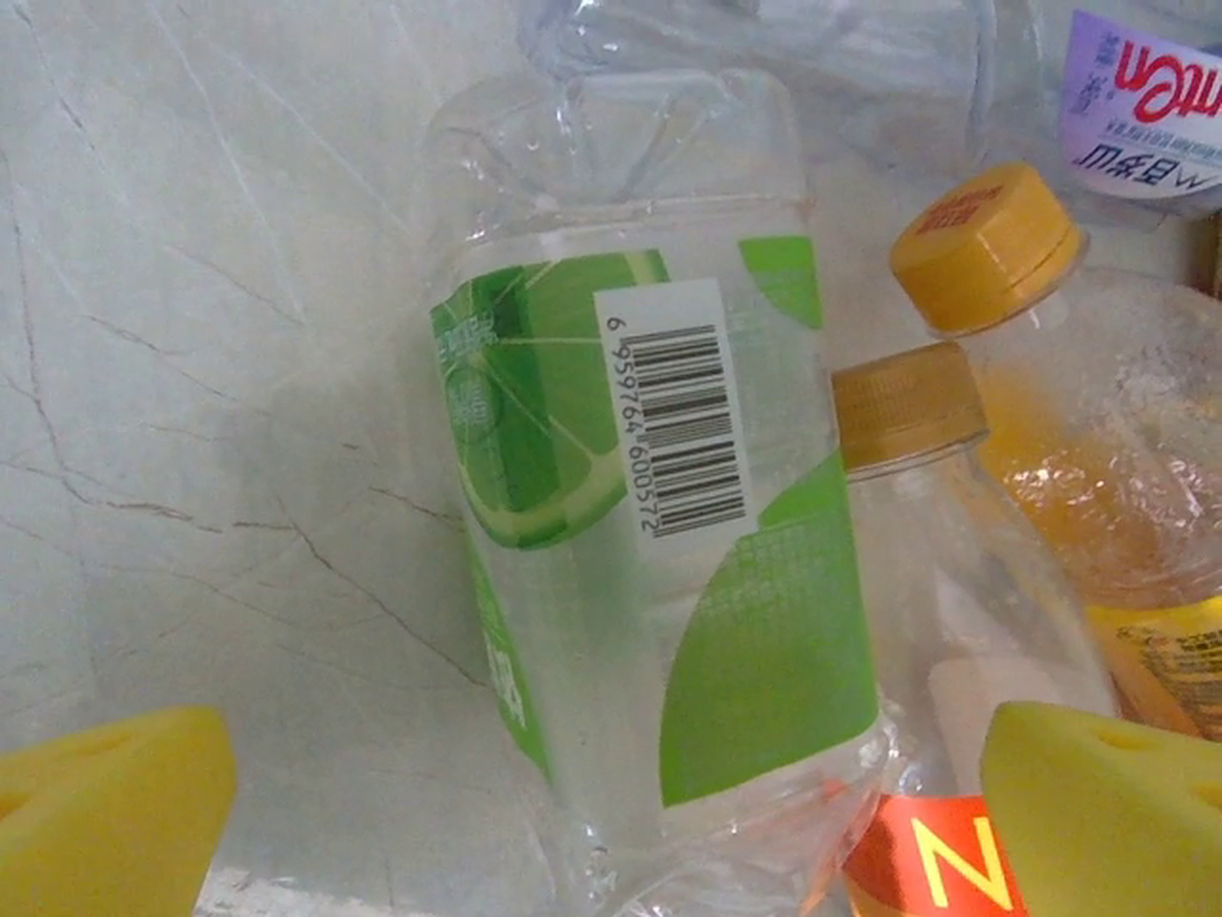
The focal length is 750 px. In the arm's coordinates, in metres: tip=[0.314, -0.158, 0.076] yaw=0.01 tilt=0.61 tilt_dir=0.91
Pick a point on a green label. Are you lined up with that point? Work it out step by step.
Green label: pixel (650, 554)
Spot straight below the gripper: (586, 728)
Offset right in the picture ≈ 0.006 m
Offset up in the picture ≈ 0.023 m
Picture right, in the arm's axes = (cos(yaw), sin(yaw)) = (cos(0.01), sin(0.01)) = (1.000, 0.010)
Picture up, in the arm's axes = (-sin(yaw), cos(yaw)) = (-0.010, 1.000)
Move = offset right * picture right + offset up * picture up = 0.006 * (1.000, 0.010) + 0.023 * (-0.010, 1.000) = (0.006, 0.023) m
Goal = tip + move = (0.314, -0.158) + (0.006, 0.023) = (0.320, -0.135) m
Distance to move = sqrt(0.006^2 + 0.023^2) = 0.024 m
Lined up (within 0.02 m)? 0.024 >= 0.02, so no
